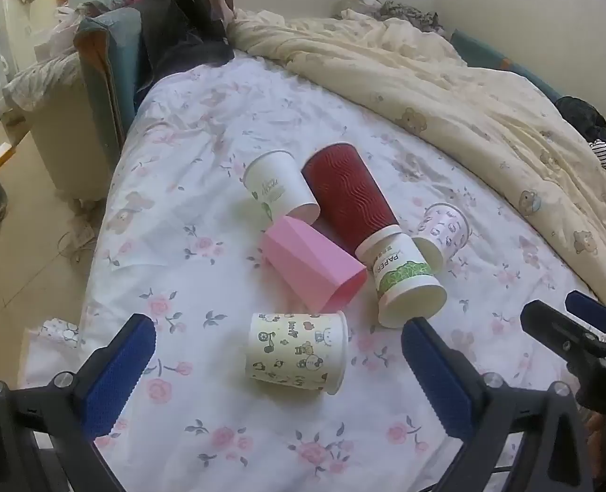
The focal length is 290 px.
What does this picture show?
A group of differently patterned cups is scattered on a bed with a flowered sheet and a cream cover, with black and blue gripper fingers at the edges.
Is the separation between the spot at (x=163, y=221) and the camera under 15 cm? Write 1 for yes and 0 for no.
0
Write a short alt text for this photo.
Several paper cups lie on a floral bed sheet in front of robot gripper fingers.
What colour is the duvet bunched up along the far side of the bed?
The duvet is cream.
